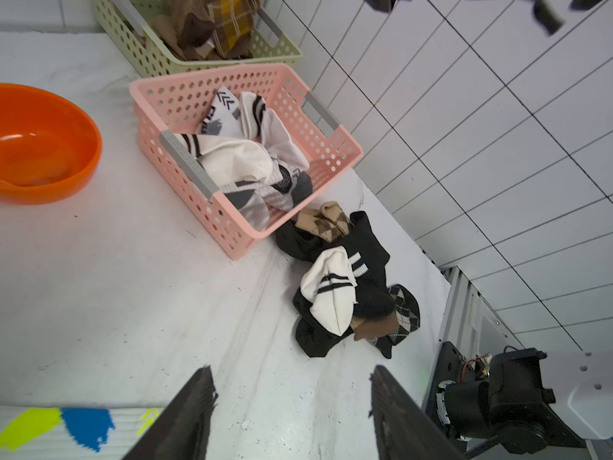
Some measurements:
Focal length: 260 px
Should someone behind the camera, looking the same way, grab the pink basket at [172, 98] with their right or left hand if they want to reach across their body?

right

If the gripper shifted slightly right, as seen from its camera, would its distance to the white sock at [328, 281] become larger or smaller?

smaller

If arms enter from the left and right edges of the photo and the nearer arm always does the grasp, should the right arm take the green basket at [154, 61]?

no

